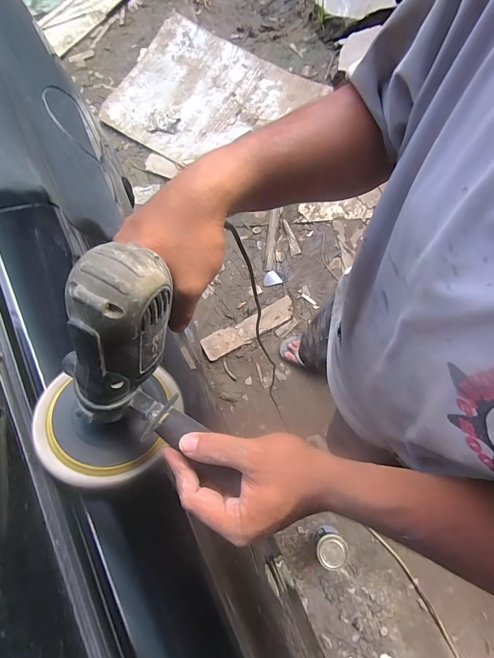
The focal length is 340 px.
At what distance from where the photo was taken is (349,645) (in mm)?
1183

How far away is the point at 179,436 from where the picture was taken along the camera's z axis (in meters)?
0.28

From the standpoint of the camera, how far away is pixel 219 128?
5.902ft

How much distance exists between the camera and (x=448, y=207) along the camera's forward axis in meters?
0.22

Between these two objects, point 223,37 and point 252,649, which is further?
point 223,37

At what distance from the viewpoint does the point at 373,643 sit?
1.17 m

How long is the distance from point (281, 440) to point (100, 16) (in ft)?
8.58

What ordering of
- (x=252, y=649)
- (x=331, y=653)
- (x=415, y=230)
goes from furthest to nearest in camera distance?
(x=331, y=653) > (x=252, y=649) > (x=415, y=230)

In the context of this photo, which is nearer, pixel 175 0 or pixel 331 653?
pixel 331 653

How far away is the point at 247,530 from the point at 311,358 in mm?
702

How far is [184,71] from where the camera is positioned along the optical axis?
176.3 centimetres

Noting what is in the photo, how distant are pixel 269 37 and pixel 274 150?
2009 mm

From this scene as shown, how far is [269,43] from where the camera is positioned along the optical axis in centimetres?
174.1

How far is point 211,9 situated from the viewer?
5.991 feet

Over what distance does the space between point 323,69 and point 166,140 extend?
0.86 metres

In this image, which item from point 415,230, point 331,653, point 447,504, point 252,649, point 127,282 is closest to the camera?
point 127,282

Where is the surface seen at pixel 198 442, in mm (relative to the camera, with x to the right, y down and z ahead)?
(-38, 91, 273)

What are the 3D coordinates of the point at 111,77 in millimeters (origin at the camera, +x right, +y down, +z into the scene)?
(-707, -1311, 1768)

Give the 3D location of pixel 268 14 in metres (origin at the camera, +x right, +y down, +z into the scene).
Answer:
(0.114, -1.667, 1.788)

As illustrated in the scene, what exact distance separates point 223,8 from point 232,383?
2.02 meters

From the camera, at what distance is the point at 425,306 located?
25.6cm

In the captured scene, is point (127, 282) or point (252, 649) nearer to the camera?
point (127, 282)

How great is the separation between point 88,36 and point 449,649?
3.25m
